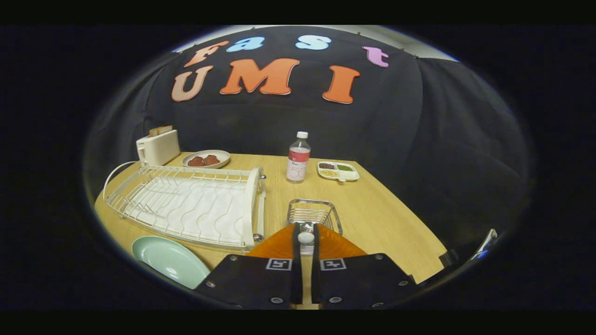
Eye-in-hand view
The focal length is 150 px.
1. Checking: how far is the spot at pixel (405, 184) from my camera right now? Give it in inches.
About 30.2 inches.
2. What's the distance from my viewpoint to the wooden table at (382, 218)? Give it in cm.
Estimated at 33.7 centimeters.
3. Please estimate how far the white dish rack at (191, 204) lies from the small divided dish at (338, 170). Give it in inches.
The distance is about 19.6 inches.
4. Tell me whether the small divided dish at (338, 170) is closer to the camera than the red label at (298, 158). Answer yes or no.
no
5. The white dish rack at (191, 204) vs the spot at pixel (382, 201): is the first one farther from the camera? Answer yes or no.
no
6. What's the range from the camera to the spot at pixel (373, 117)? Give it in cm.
It's 68.9 centimeters away.
